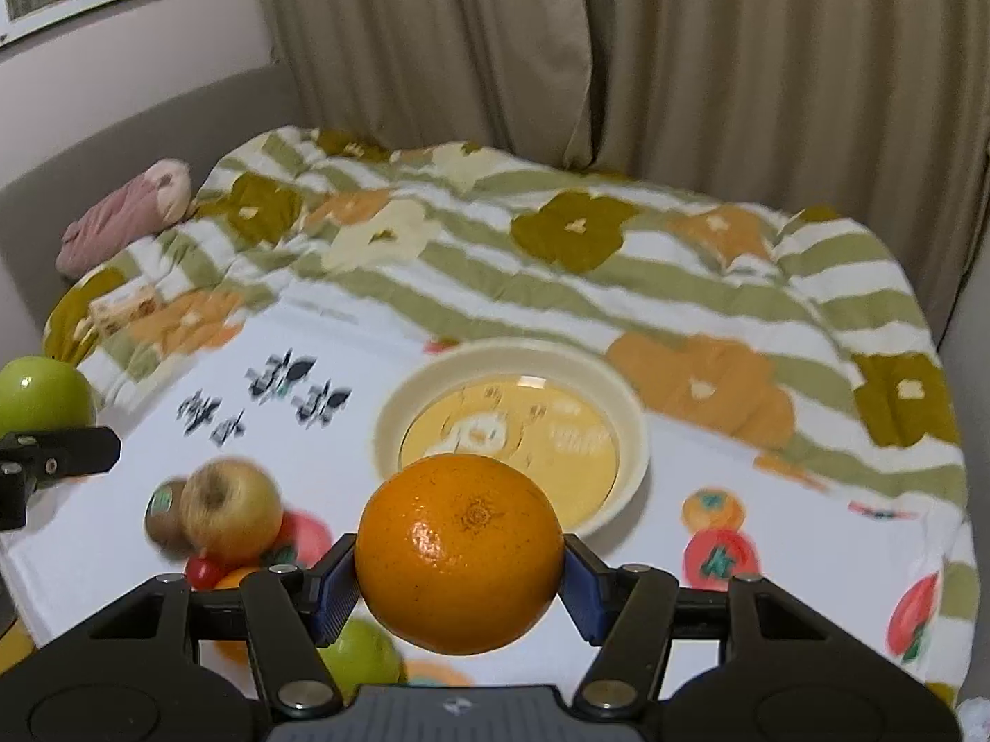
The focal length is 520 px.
The small orange at (461, 541) measures 5 cm across.
The apple at (229, 500) and the small orange at (461, 541) sit about 25 cm from each other.
Relative to the camera, the pink plush toy sits at a depth of 100 cm.
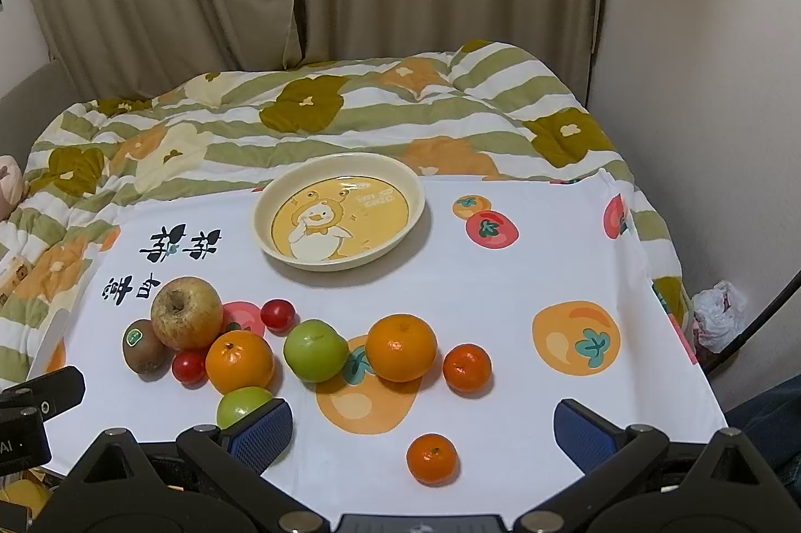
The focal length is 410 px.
The smooth green apple at (317, 353) measures 5 cm across.
The small orange at (402, 346) and the smooth green apple at (317, 353) sit about 7 cm from each other.
Relative to the camera, the small orange at (402, 346) sits at a depth of 32 cm.
